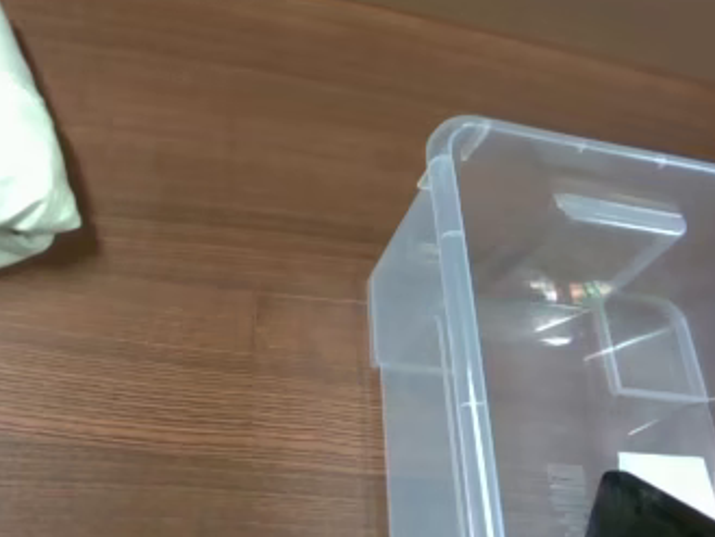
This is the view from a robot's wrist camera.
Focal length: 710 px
From the lens, pixel (646, 259) is about 0.466 m away.
The distance from the camera to pixel (450, 501) is 0.310 m.
The actual distance between pixel (298, 18) and pixel (203, 427) is close to 0.337 m.
